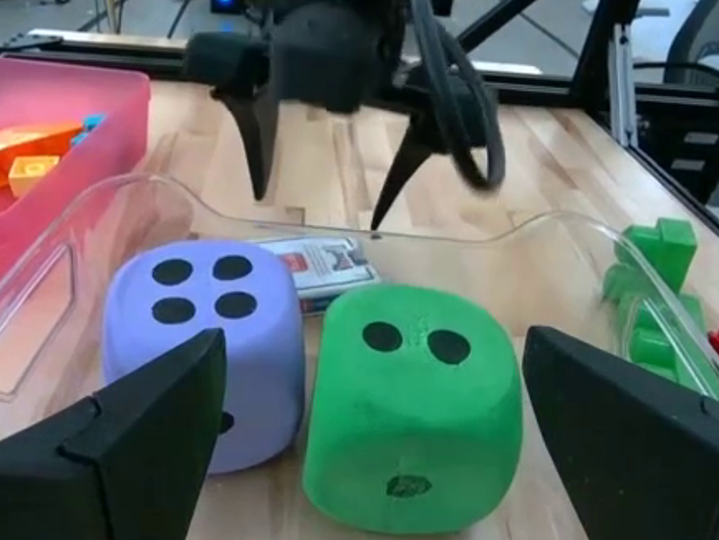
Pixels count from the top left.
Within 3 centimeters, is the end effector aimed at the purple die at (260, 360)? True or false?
False.
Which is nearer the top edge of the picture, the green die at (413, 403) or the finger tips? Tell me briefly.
The finger tips are closer to the top edge than the green die at (413, 403).
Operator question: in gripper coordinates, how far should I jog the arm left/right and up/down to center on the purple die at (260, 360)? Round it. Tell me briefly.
Move 4 centimeters left and 6 centimeters down.
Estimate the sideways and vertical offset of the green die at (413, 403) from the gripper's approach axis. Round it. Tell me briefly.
Move 2 centimeters right and 6 centimeters down.
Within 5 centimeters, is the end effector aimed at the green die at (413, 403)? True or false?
False.
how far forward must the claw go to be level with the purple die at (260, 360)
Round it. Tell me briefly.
9 centimeters.
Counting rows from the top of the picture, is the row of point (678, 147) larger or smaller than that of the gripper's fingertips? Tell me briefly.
The row number is smaller for point (678, 147).
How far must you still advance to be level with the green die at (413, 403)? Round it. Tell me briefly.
About 6 centimeters along the axis.
